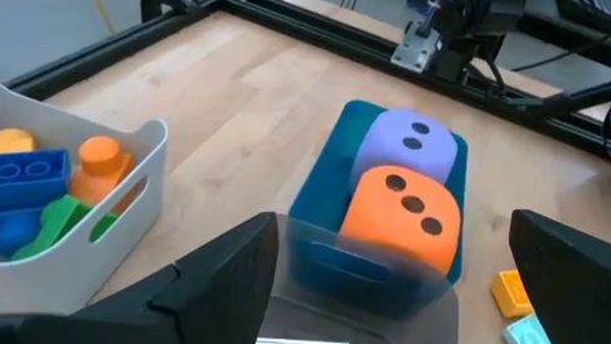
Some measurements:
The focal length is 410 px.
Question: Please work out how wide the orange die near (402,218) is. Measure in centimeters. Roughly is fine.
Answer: about 8 centimeters

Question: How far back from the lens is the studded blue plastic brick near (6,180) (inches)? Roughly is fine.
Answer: about 10 inches

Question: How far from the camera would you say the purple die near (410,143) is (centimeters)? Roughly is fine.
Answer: about 35 centimeters

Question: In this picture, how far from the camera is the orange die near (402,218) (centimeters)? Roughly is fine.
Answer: about 28 centimeters

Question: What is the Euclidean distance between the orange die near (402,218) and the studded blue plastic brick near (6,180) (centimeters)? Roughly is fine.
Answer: about 26 centimeters

